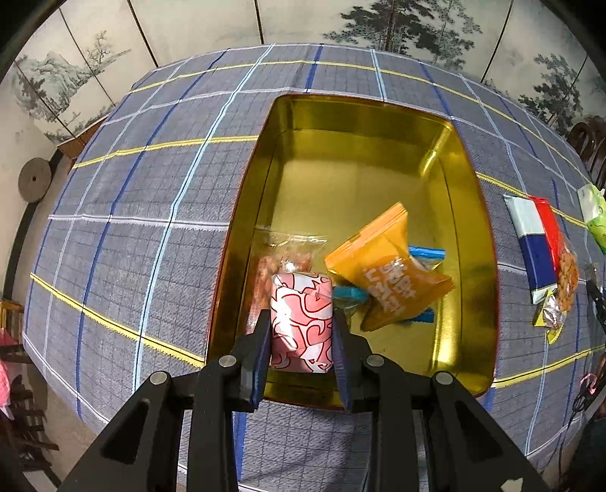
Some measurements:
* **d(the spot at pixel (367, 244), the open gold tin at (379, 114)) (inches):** 5.5
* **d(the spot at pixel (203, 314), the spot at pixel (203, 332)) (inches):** 0.6
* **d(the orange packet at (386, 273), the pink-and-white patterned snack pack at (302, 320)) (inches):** 2.2
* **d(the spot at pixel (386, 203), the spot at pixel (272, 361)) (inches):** 6.2
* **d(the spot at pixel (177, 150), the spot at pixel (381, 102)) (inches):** 9.1
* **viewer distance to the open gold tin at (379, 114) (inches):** 7.3
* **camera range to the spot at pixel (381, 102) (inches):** 6.8
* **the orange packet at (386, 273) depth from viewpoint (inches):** 5.1
